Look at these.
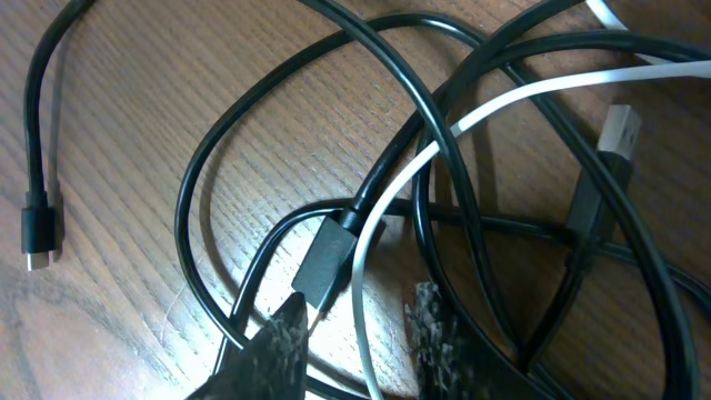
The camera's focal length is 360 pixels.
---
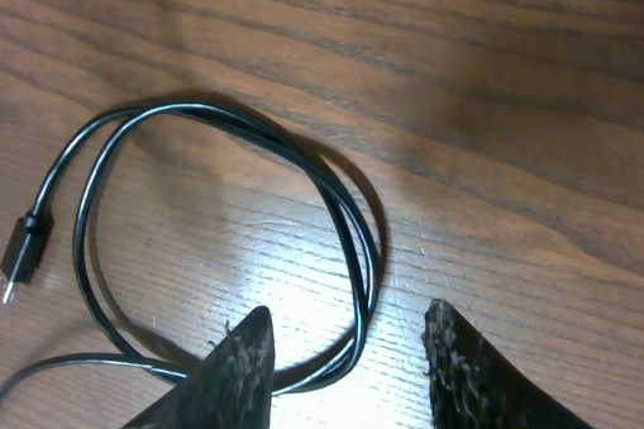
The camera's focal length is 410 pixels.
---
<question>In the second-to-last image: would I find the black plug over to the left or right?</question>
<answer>left</answer>
